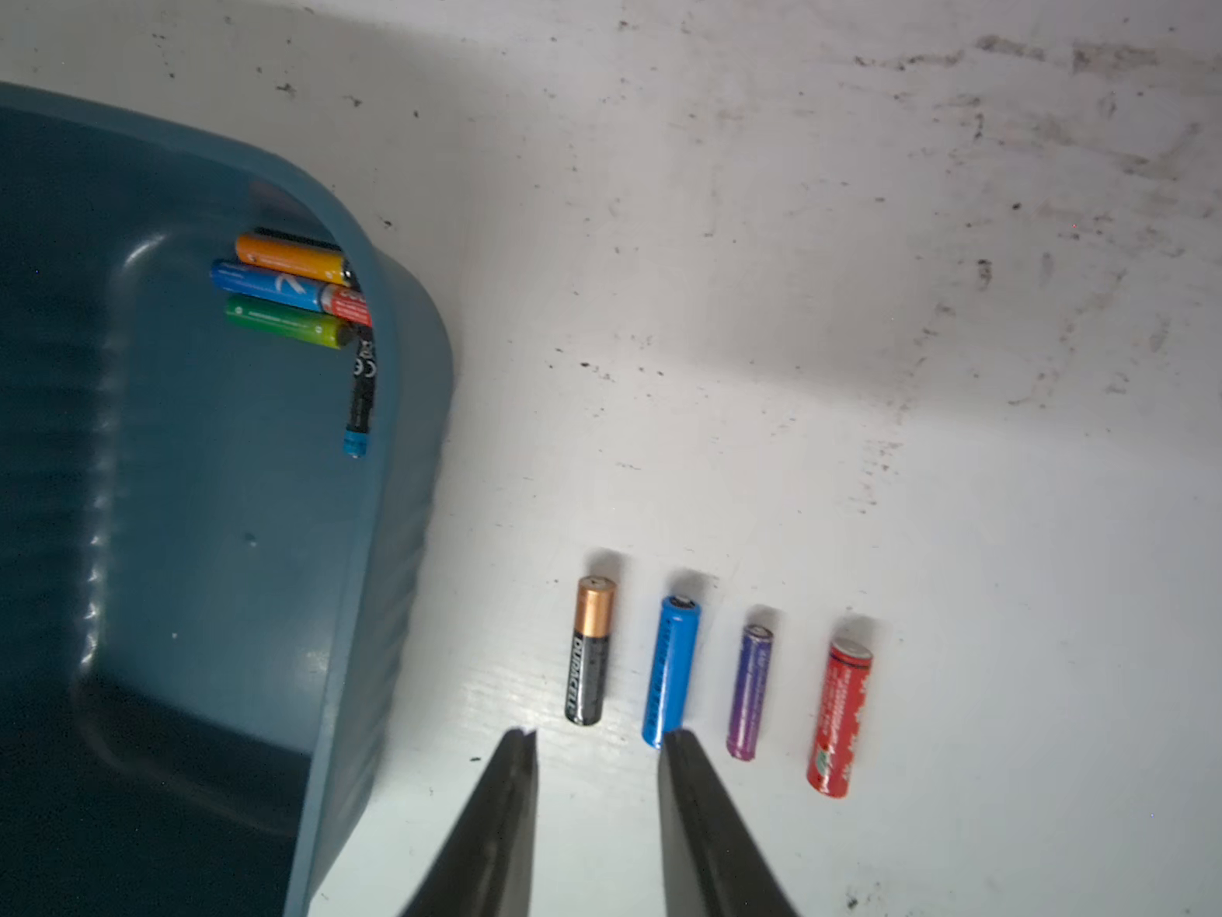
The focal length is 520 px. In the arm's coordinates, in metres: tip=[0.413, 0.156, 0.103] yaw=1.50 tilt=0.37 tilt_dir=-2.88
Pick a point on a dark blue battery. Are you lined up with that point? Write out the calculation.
Dark blue battery: pixel (679, 611)
Going straight down, the gripper lands at: (619, 589)
Gap right in the image ≈ 0.021 m
Gap up in the image ≈ -0.005 m
Image right, in the arm's axes = (cos(yaw), sin(yaw)) = (cos(1.50), sin(1.50)) = (0.071, 0.997)
Image up, in the arm's axes = (-sin(yaw), cos(yaw)) = (-0.997, 0.071)
Move = gap right * image right + gap up * image up = 0.021 * (0.071, 0.997) + (-0.005) * (-0.997, 0.071) = (0.006, 0.021) m
New position = tip + move = (0.413, 0.156) + (0.006, 0.021) = (0.419, 0.177) m
Distance to move = sqrt(0.006^2 + 0.021^2) = 0.022 m
Lined up (within 0.02 m)? 0.022 >= 0.02, so no
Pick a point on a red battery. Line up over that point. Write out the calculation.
Red battery: pixel (850, 660)
Going straight down, the gripper lands at: (619, 589)
Gap right in the image ≈ 0.076 m
Gap up in the image ≈ -0.018 m
Image right, in the arm's axes = (cos(yaw), sin(yaw)) = (cos(1.50), sin(1.50)) = (0.071, 0.997)
Image up, in the arm's axes = (-sin(yaw), cos(yaw)) = (-0.997, 0.071)
Move = gap right * image right + gap up * image up = 0.076 * (0.071, 0.997) + (-0.018) * (-0.997, 0.071) = (0.023, 0.074) m
New position = tip + move = (0.413, 0.156) + (0.023, 0.074) = (0.436, 0.230) m
Distance to move = sqrt(0.023^2 + 0.074^2) = 0.077 m
Already lined up (within 0.02 m)? 0.077 >= 0.02, so no
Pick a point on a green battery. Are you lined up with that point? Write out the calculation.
Green battery: pixel (254, 313)
Going straight down, the gripper lands at: (619, 589)
Gap right in the image ≈ -0.131 m
Gap up in the image ≈ 0.089 m
Image right, in the arm's axes = (cos(yaw), sin(yaw)) = (cos(1.50), sin(1.50)) = (0.071, 0.997)
Image up, in the arm's axes = (-sin(yaw), cos(yaw)) = (-0.997, 0.071)
Move = gap right * image right + gap up * image up = -0.131 * (0.071, 0.997) + 0.089 * (-0.997, 0.071) = (-0.098, -0.124) m
New position = tip + move = (0.413, 0.156) + (-0.098, -0.124) = (0.315, 0.032) m
Distance to move = sqrt((-0.098)^2 + (-0.124)^2) = 0.158 m
Lined up (within 0.02 m)? 0.158 >= 0.02, so no
